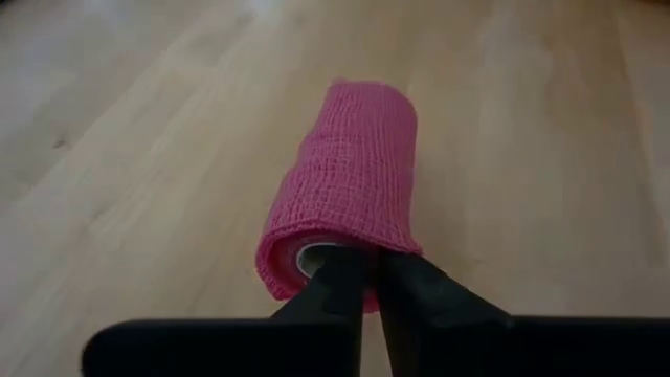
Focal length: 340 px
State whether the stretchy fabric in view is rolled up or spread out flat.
It is rolled up.
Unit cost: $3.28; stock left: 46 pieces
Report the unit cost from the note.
The unit cost is $3.28.
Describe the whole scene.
A pink roll of gauzy, bandage-like material is at the center of the view, over a light wooden surface. The dark fingers of a gripper reach in from the bottom edge and meet the near end of the roll. The lighting is dim and the background is slightly blurry.
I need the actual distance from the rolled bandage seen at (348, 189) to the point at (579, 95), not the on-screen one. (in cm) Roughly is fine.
19
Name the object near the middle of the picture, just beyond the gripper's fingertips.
It is a pink roll of textured, bandage-like wrap.
